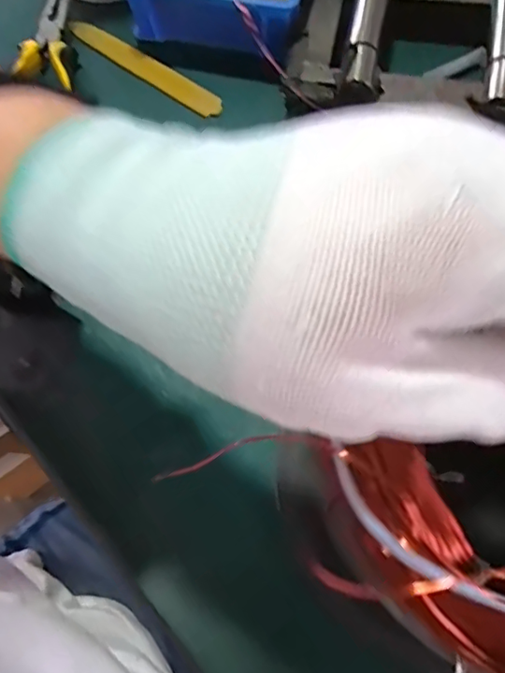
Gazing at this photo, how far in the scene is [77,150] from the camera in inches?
5.53

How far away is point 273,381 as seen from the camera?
0.115 metres

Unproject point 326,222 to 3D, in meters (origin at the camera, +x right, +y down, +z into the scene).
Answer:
(0.016, -0.025, 0.115)

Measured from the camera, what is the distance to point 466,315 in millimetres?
104

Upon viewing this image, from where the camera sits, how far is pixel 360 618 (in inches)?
11.62

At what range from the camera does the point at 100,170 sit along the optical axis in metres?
0.137

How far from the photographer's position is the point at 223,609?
29.9 centimetres

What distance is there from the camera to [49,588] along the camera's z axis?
0.428m

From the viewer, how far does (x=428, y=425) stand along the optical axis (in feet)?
0.379

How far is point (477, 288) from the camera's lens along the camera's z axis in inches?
3.94

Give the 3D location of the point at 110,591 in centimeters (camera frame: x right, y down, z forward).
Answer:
(-12.1, 21.9, 46.8)

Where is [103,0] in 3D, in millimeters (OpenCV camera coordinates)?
(-131, -297, 466)
